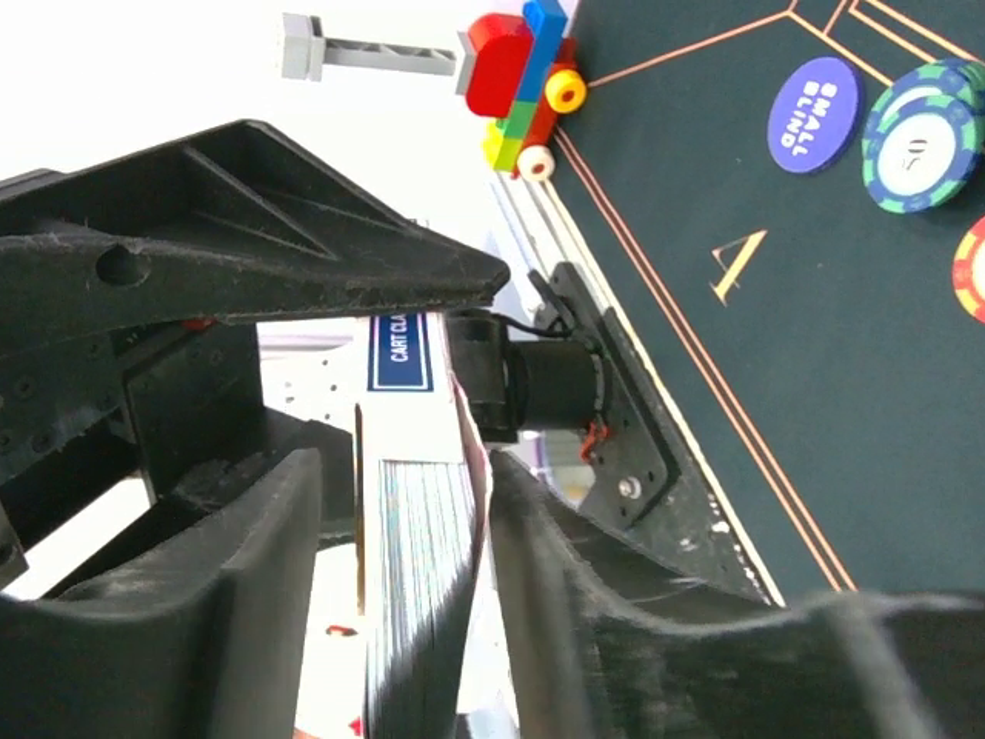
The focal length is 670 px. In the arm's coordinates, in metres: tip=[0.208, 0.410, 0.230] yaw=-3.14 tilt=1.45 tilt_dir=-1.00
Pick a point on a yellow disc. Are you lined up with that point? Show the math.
Yellow disc: pixel (567, 88)
Where the gripper would land, going straight down: (400, 496)
Error right in the picture ≈ -0.250 m (measured parallel to the ground, though from here the point appears right of the landing spot)
Error up in the picture ≈ 0.289 m
Picture right, in the arm's axes = (cos(yaw), sin(yaw)) = (cos(-3.14), sin(-3.14)) = (-1.000, -0.002)
Picture up, in the arm's axes = (-sin(yaw), cos(yaw)) = (0.002, -1.000)
Move = error right × picture right + error up × picture up = -0.250 × (-1.000, -0.002) + 0.289 × (0.002, -1.000) = (0.251, -0.288) m
Target = tip + move = (0.208, 0.410) + (0.251, -0.288) = (0.459, 0.122) m
Length of the move = √(0.251² + (-0.288)²) = 0.382 m
Lined up (within 0.02 m)? 0.382 ≥ 0.02, so no
